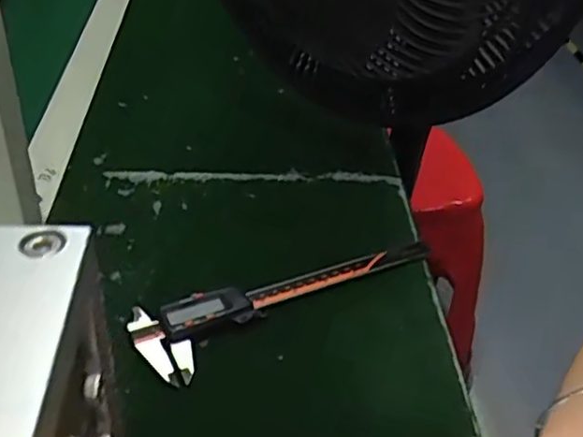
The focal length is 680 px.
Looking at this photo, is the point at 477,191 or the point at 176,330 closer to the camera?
the point at 176,330

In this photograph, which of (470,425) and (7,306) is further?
(470,425)

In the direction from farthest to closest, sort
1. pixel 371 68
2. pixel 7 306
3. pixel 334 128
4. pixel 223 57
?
pixel 223 57, pixel 334 128, pixel 371 68, pixel 7 306

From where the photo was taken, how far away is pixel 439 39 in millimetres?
525

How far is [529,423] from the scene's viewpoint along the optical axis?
2167mm

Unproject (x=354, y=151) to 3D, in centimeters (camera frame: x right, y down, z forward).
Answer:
(5.9, -6.3, 63.7)

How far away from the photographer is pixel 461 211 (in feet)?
3.72

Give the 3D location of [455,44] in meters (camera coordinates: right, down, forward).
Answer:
(0.127, -0.135, 0.526)

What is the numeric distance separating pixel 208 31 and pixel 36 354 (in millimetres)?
696

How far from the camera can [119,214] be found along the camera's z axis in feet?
1.81

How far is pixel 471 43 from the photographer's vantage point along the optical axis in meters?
0.53

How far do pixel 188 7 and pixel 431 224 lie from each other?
1.822 feet

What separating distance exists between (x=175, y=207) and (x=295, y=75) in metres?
0.17

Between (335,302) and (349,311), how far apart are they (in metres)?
0.01

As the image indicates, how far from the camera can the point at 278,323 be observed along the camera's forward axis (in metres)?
0.46

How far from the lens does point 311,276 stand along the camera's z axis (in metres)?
0.50

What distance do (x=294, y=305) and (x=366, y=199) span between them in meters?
0.17

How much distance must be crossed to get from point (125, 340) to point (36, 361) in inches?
12.79

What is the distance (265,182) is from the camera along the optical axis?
1.953 feet

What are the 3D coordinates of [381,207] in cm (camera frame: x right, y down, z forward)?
(8.0, -1.0, 60.6)

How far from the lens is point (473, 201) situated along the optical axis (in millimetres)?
1147

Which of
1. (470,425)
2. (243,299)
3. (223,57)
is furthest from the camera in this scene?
(223,57)

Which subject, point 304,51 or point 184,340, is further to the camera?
point 304,51
